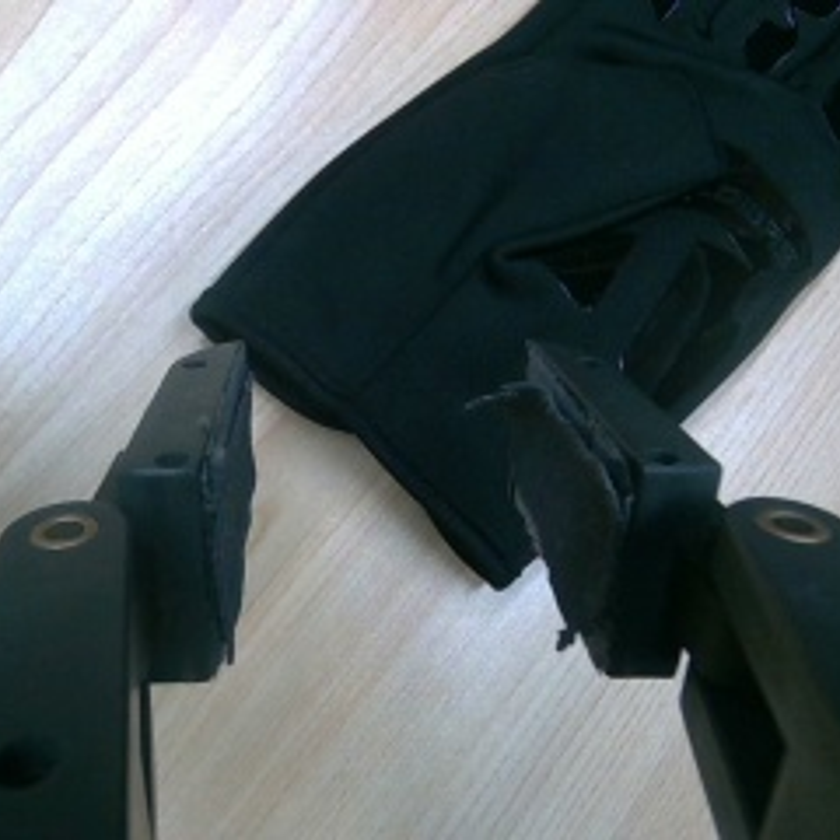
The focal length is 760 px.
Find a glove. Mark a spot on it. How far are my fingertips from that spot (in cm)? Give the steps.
Where the fingertips would meet: at (369, 387), depth ≈ 10.8 cm
Glove: at (600, 201), depth ≈ 17.5 cm
Ahead = object depth - fingertip depth = 17.5 - 10.8 = 6.7 cm
Right of the fingertips ≈ 5.6 cm
Down from the fingertips ≈ -4.6 cm
Total distance = √(ahead² + right² + down²) = √(6.7² + 5.6² + (-4.6)²) = 9.9 cm
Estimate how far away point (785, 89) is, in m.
0.19
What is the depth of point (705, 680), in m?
0.08
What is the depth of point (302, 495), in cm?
16.9
